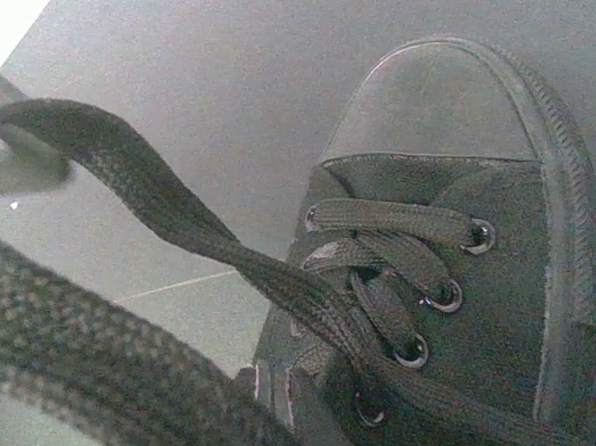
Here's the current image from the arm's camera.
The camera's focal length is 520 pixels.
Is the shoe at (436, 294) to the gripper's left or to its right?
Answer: right
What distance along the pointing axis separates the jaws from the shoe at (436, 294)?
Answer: 33 millimetres
